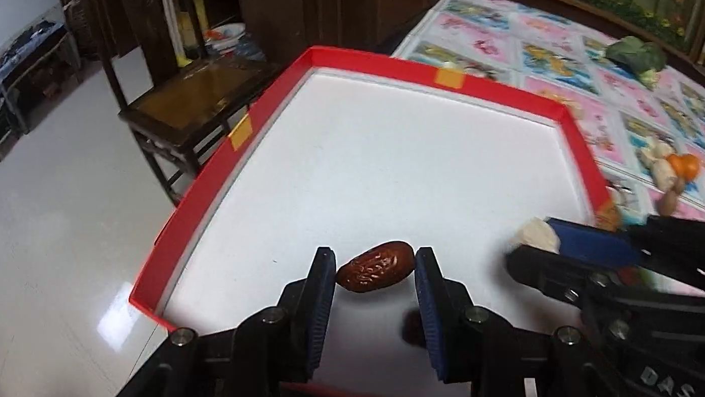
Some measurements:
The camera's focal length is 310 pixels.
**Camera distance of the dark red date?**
Roughly 11.8 centimetres.

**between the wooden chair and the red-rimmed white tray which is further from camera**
The wooden chair.

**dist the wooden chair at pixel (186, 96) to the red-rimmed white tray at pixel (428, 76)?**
Roughly 79.5 centimetres.

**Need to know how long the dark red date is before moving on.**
Roughly 3.3 centimetres.

